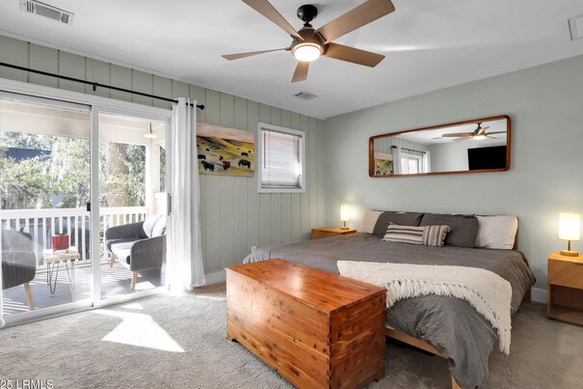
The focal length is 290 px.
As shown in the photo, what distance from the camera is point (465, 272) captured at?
6.63ft

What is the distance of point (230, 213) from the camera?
3956 mm

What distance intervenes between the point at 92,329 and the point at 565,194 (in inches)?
183

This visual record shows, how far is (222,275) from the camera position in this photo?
12.6 feet

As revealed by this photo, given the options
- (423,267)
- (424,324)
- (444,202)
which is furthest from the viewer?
(444,202)

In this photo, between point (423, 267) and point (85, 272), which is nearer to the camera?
point (423, 267)

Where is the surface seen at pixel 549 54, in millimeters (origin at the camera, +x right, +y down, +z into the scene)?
(2536, -1373, 2943)

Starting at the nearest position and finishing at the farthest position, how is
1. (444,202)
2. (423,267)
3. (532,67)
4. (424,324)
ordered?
(424,324) < (423,267) < (532,67) < (444,202)

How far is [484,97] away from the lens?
3.50m

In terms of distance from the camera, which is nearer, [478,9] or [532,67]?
[478,9]

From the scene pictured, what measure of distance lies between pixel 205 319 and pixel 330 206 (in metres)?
3.08

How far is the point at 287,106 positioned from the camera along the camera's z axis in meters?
4.59

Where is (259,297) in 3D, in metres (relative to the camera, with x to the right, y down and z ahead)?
(-0.22, 0.70, 1.96)

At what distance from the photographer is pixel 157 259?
134 inches

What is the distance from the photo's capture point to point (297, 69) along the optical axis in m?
2.50

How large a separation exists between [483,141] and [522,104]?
1.66 ft

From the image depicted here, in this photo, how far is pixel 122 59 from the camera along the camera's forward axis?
9.66 feet

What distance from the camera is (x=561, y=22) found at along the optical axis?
240 centimetres

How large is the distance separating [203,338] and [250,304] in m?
0.62

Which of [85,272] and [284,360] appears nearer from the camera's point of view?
[284,360]

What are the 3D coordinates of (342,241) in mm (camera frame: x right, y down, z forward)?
(590, 552, 3409)

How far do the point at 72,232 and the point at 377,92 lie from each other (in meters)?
3.91

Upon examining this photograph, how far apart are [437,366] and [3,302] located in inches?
140
